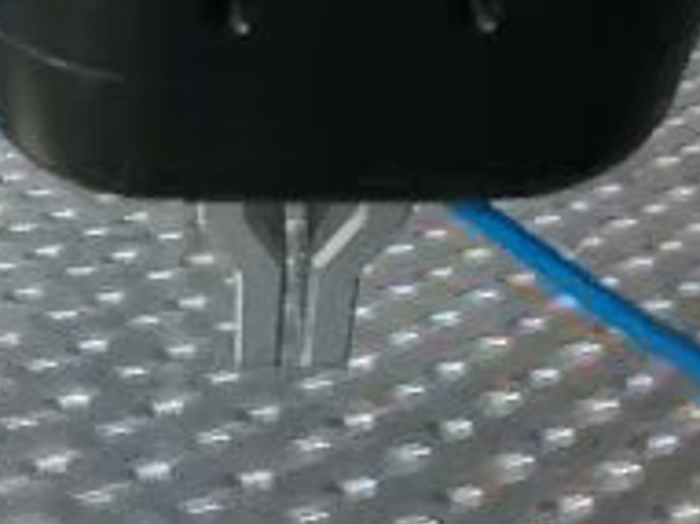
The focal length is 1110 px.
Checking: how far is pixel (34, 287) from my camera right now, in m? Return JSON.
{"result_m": 0.265}

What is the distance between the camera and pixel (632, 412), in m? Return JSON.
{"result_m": 0.241}

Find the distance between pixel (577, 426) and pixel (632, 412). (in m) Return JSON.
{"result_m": 0.013}

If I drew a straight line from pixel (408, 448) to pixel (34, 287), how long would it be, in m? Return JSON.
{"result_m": 0.102}

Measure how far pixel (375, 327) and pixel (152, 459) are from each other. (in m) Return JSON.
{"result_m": 0.068}

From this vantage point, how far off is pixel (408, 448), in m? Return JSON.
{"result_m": 0.224}

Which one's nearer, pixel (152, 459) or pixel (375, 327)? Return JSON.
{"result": "pixel (152, 459)"}

